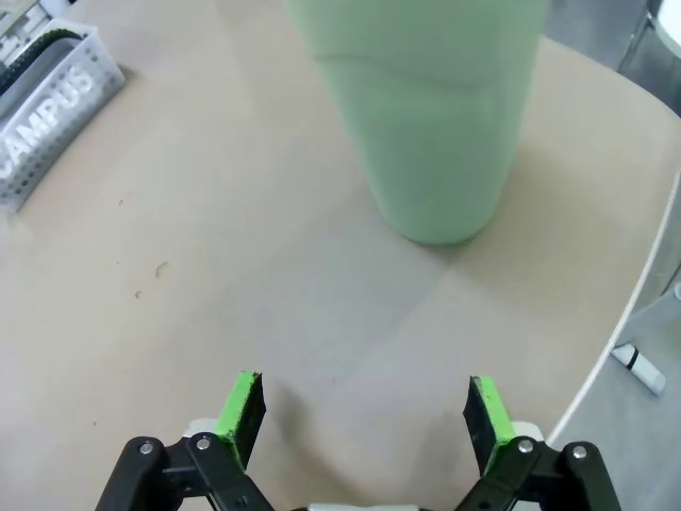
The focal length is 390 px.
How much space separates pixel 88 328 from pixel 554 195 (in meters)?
0.303

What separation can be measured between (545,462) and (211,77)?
342 millimetres

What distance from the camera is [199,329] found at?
0.200 m

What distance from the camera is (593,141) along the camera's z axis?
0.170 meters

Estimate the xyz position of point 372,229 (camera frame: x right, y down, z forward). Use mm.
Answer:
(19, -18, 185)

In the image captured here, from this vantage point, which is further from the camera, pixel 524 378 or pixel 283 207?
pixel 283 207

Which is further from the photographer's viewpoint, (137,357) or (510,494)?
(137,357)

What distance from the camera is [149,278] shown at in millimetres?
229

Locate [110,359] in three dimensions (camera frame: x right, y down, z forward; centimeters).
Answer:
(-14.5, 6.0, 21.9)

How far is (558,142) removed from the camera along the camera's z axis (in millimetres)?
181

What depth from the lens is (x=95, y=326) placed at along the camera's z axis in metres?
0.235

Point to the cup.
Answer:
(430, 118)

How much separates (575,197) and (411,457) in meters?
0.143

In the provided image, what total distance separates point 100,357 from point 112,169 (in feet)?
0.568

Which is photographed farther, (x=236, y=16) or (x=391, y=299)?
(x=236, y=16)

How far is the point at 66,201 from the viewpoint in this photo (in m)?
0.322

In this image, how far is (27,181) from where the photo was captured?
0.343 m

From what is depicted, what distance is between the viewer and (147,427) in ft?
0.621
